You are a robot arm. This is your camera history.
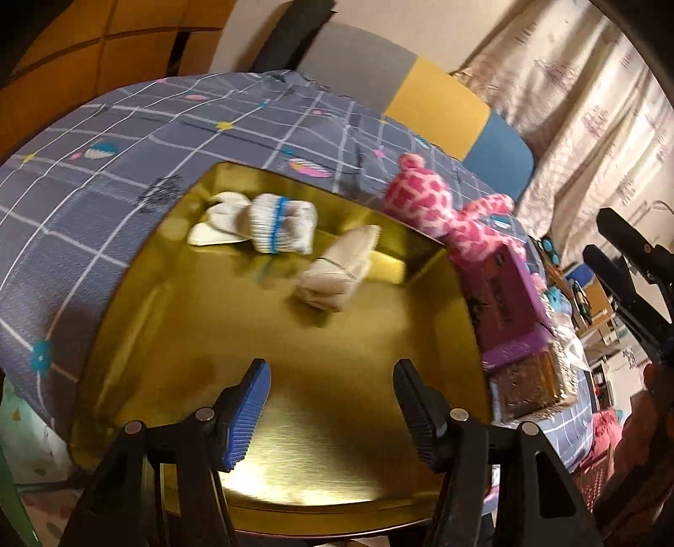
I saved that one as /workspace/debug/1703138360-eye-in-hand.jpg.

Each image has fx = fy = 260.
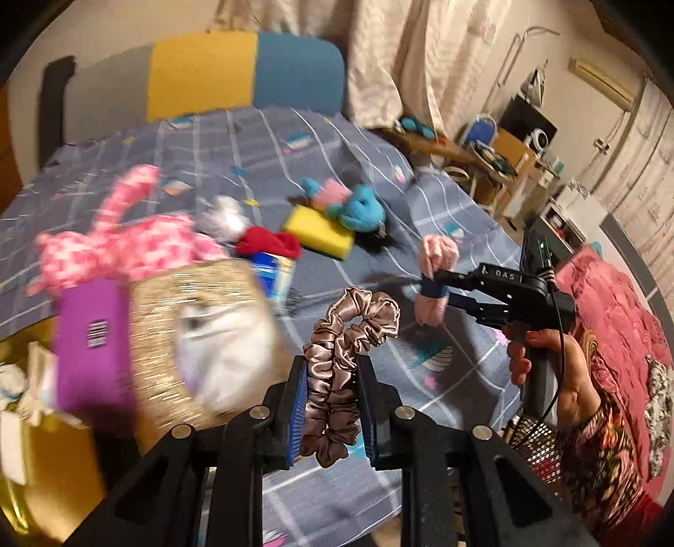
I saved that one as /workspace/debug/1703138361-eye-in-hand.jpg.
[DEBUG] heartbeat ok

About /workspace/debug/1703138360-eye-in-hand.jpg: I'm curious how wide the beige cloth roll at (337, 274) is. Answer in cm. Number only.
4.5

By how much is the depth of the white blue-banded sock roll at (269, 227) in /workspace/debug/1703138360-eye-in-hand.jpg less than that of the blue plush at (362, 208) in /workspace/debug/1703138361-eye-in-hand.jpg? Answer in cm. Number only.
15.4

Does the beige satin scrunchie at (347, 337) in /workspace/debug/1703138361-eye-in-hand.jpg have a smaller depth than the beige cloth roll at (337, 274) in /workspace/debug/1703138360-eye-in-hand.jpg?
yes

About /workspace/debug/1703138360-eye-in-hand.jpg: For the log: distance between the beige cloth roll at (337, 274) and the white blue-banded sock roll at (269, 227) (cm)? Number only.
7.0

